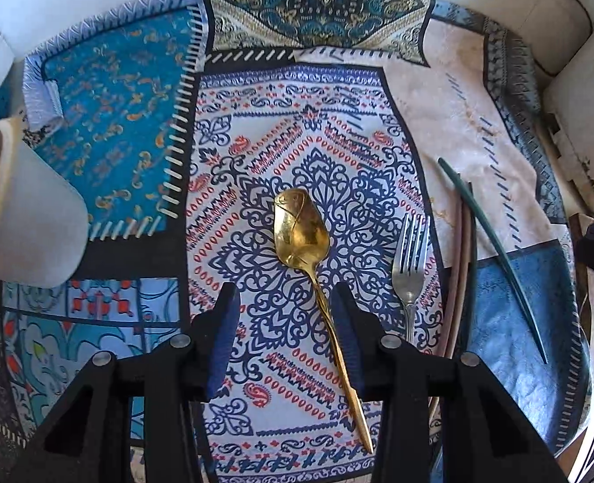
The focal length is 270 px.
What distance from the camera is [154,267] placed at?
0.15 metres

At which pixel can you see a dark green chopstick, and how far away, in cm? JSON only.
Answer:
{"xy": [503, 255], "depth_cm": 17.9}

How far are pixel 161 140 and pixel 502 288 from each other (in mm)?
299

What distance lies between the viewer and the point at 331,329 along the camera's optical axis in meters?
0.16

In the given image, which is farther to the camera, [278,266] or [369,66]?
[369,66]

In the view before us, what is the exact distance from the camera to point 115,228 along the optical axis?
6.19 inches

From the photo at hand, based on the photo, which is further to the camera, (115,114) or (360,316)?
(115,114)

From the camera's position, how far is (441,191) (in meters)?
0.19

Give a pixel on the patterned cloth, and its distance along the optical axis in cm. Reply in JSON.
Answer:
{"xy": [241, 148], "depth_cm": 18.2}

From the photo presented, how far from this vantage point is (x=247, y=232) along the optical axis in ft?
0.55

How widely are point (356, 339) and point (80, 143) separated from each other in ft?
0.83

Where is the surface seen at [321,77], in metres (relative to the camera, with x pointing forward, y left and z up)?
(0.208, -0.023, 0.144)

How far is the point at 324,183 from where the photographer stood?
181 mm

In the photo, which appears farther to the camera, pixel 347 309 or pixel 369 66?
pixel 369 66

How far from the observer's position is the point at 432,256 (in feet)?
0.58

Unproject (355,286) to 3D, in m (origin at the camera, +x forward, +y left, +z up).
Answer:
(0.167, -0.037, -0.029)

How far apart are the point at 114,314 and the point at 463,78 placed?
0.41m

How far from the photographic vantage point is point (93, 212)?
15.8cm

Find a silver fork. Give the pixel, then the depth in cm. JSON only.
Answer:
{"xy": [409, 263], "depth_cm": 17.4}

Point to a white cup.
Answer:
(20,224)

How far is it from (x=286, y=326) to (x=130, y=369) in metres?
0.10
